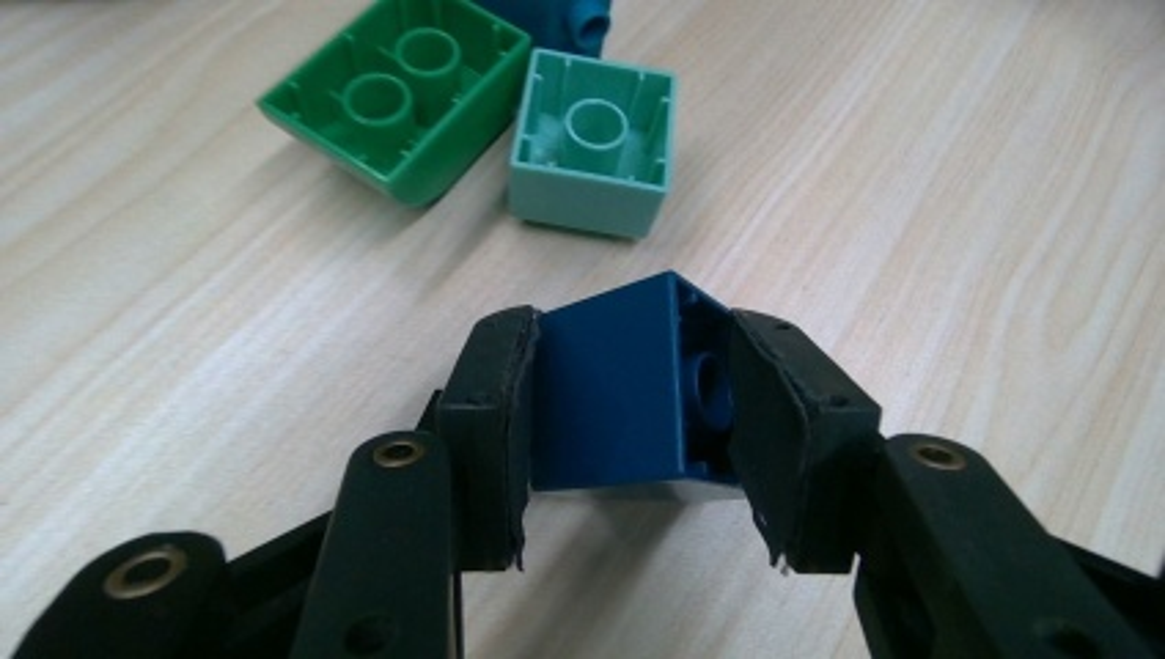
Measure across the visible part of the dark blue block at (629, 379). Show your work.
Physical size ≈ 3.0 cm
Edge pixels: (626, 288), (633, 485)
Size in the image = sqrt((633 - 626)^2 + (485 - 288)^2) = 197 px
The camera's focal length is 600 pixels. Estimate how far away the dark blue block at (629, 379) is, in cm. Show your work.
Distance from the camera = focal length * physical size / size in the image = 600 * 3.0 / 197 = 9.1 cm
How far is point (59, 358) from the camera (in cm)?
11.4
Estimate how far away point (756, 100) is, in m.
0.161
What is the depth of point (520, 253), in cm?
13.5
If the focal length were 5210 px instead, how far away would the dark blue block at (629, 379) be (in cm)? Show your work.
Distance from the camera = focal length * physical size / size in the image = 5210 * 3.0 / 197 = 79.3 cm
